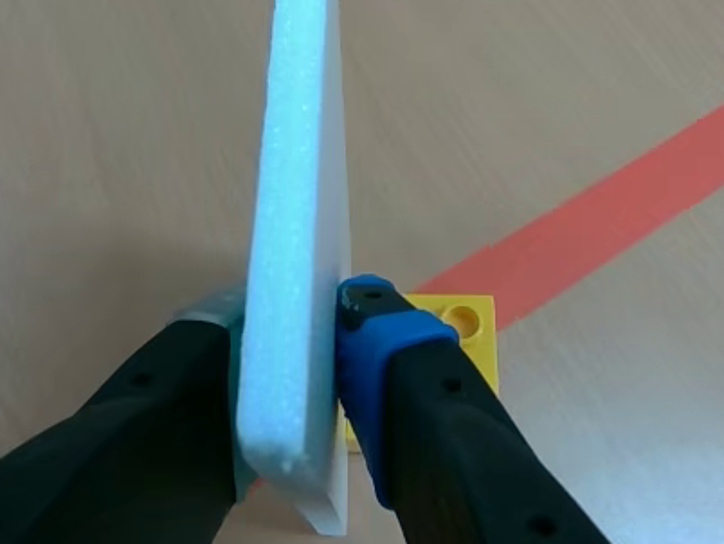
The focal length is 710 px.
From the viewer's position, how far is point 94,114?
19.8 cm

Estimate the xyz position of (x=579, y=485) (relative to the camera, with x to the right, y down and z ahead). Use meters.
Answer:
(0.053, 0.053, 0.170)

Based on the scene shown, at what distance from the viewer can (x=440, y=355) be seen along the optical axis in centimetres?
9.3

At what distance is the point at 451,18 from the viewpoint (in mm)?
220

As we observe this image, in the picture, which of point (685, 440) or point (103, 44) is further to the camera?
point (103, 44)

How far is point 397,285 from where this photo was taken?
186mm

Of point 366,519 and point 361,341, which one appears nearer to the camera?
point 361,341

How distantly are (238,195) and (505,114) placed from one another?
82 mm

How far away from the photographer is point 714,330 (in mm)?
188

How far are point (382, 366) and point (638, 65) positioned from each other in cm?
16.9

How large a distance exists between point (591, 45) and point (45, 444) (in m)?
0.20

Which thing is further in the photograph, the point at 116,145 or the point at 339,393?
the point at 116,145

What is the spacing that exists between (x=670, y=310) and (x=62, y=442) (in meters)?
0.16

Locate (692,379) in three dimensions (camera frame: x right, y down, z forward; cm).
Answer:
(8.7, 2.8, 18.2)

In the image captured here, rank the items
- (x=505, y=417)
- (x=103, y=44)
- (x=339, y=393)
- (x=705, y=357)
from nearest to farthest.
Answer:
(x=505, y=417) → (x=339, y=393) → (x=705, y=357) → (x=103, y=44)

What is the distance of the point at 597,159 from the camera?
0.20 meters

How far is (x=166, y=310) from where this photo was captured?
0.585 feet

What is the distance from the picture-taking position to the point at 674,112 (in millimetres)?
214

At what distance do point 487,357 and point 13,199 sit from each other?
12.9 centimetres

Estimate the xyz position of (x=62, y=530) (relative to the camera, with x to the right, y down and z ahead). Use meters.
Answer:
(-0.028, 0.024, 0.066)

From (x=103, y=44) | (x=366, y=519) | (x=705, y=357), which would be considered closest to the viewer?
(x=366, y=519)

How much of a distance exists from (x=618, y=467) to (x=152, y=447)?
12.9 cm

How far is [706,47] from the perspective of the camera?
225 mm
